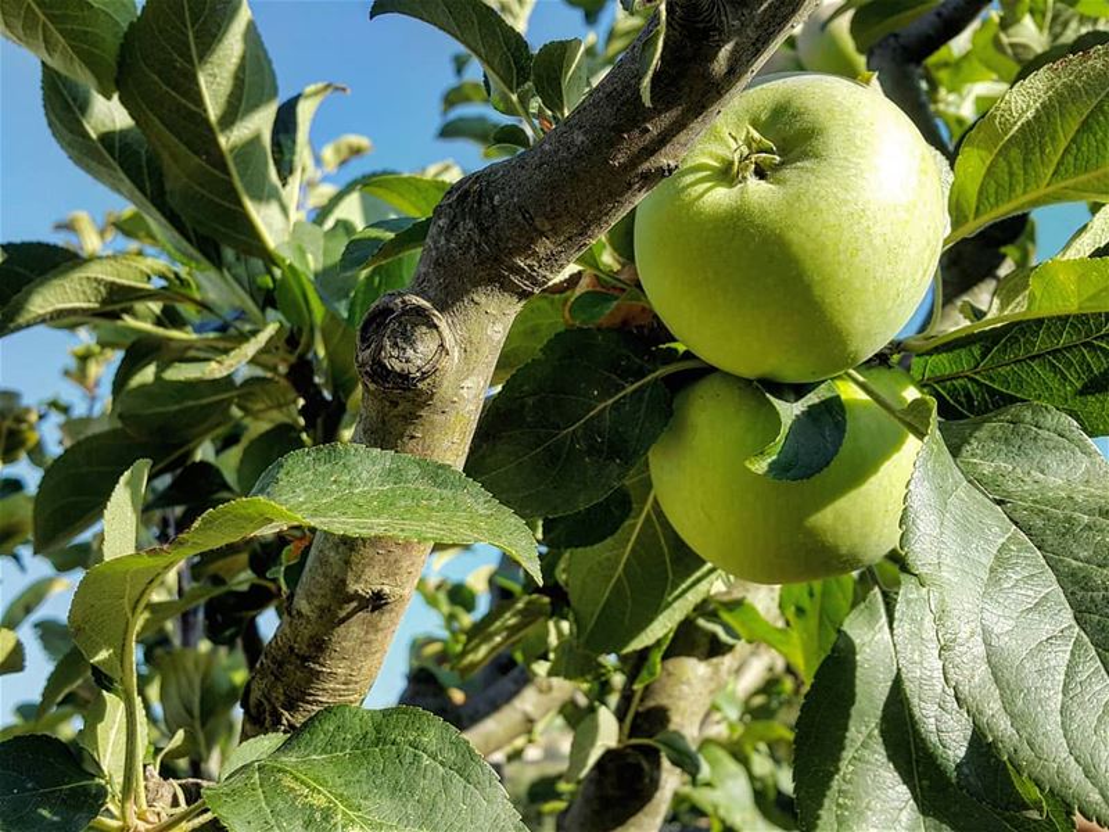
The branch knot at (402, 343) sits 38.6 cm from the camera.
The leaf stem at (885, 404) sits 46.2 cm from the camera.
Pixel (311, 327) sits 60.1 cm from the camera.
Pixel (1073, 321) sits 46.4 cm from the camera.
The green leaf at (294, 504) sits 35.1 cm from the camera.
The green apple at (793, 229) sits 42.2 cm from the camera.
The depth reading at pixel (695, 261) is 42.8 cm.
